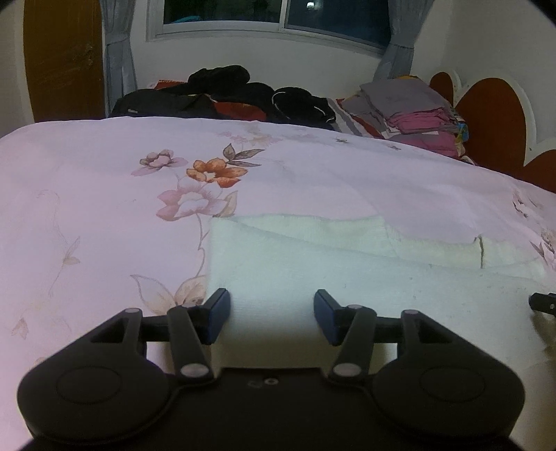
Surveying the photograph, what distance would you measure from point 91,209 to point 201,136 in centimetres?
16.3

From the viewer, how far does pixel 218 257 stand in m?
0.171

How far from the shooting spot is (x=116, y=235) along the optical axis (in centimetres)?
17.3

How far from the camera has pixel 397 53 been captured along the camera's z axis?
127.6 centimetres

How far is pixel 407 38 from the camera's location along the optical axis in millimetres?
1186

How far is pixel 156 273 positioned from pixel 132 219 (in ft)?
0.192

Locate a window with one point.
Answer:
[278,17]

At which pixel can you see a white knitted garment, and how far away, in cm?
(347,277), 17.2 cm

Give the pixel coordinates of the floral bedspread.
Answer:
[104,207]

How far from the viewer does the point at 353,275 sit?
6.86 inches

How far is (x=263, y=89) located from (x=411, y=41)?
1.214 meters

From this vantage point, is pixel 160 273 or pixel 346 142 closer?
pixel 160 273

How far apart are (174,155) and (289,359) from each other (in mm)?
229

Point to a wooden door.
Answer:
(62, 58)

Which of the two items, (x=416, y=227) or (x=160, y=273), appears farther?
(x=416, y=227)

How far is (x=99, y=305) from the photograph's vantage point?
133mm

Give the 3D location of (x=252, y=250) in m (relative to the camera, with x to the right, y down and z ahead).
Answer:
(-0.014, 0.011, 0.179)

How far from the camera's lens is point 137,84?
4.449 feet

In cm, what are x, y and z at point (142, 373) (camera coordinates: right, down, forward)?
(-3.3, 3.6, 5.4)

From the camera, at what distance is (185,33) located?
120.7 cm

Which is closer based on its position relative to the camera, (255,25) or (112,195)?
(112,195)
